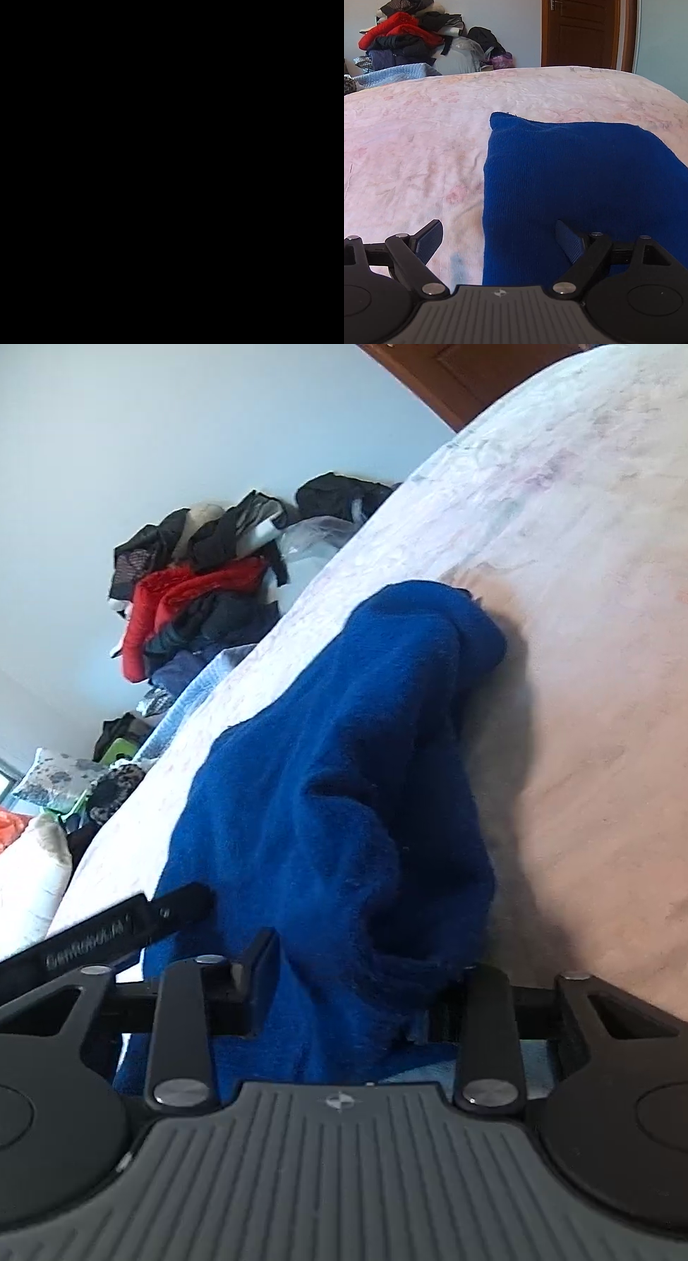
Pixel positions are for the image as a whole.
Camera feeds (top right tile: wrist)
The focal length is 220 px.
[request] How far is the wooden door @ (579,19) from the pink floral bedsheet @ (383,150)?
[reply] The distance separating the wooden door @ (579,19) and the pink floral bedsheet @ (383,150) is roughly 2.354 m.
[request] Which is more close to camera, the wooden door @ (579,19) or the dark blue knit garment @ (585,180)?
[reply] Out of the wooden door @ (579,19) and the dark blue knit garment @ (585,180), closest to the camera is the dark blue knit garment.
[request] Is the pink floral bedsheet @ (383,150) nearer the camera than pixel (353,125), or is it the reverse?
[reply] For the pink floral bedsheet @ (383,150) versus pixel (353,125), closer to the camera is the pink floral bedsheet @ (383,150).
